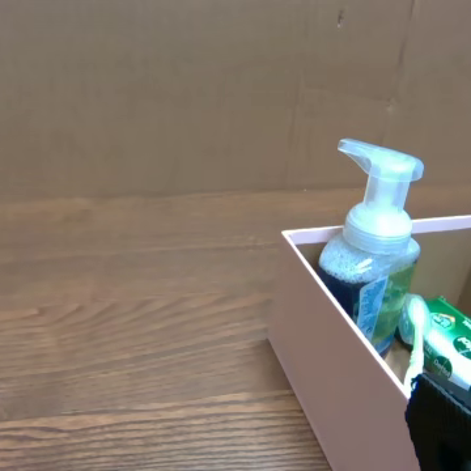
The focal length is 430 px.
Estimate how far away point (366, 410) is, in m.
0.21
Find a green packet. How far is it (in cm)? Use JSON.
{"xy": [467, 357], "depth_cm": 30.7}
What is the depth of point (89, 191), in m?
0.61
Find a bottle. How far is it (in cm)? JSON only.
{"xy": [372, 254], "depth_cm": 27.7}
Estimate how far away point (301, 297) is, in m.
0.29
